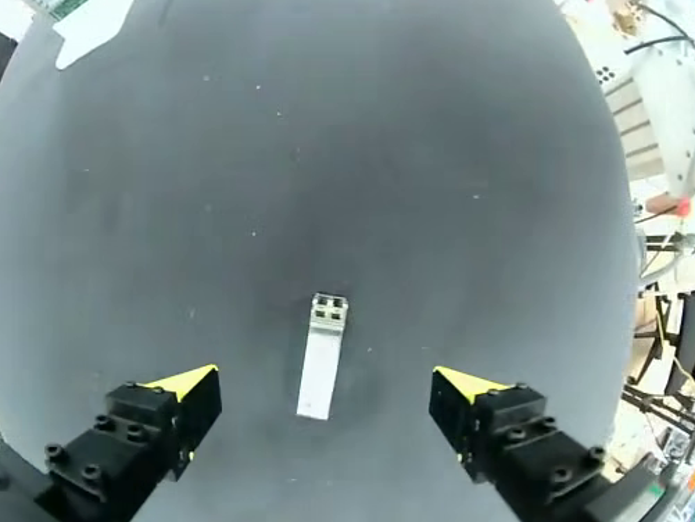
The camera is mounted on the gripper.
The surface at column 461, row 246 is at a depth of 12 cm.
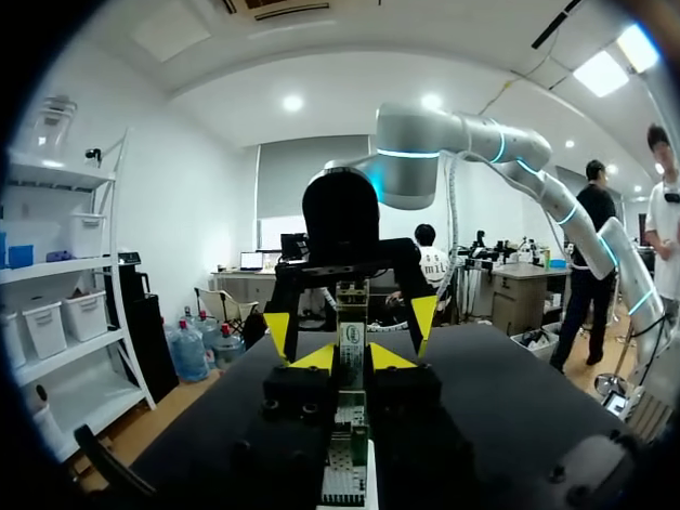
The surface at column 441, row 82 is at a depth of 152 cm.
